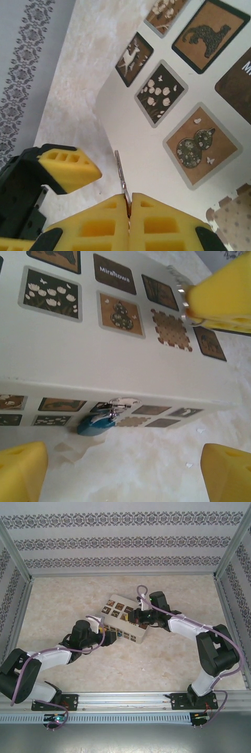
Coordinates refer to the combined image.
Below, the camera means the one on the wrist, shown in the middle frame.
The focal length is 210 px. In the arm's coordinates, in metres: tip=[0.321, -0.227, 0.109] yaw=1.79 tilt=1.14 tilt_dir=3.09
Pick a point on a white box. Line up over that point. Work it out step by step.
White box: at (63, 350)
Spot straight below the gripper: (64, 481)
Offset right in the picture ≈ -0.035 m
Offset up in the picture ≈ 0.055 m
Picture right, in the arm's axes = (cos(yaw), sin(yaw)) = (cos(1.79), sin(1.79)) = (-0.217, 0.976)
Picture up, in the arm's axes = (-sin(yaw), cos(yaw)) = (-0.976, -0.217)
Move = offset right × picture right + offset up × picture up = -0.035 × (-0.217, 0.976) + 0.055 × (-0.976, -0.217) = (-0.046, -0.046) m
Target = tip + move = (0.321, -0.227) + (-0.046, -0.046) = (0.275, -0.273) m
Length of the move = √((-0.046)² + (-0.046)²) = 0.065 m
Lined up already (within 0.02 m)? 0.065 ≥ 0.02, so no
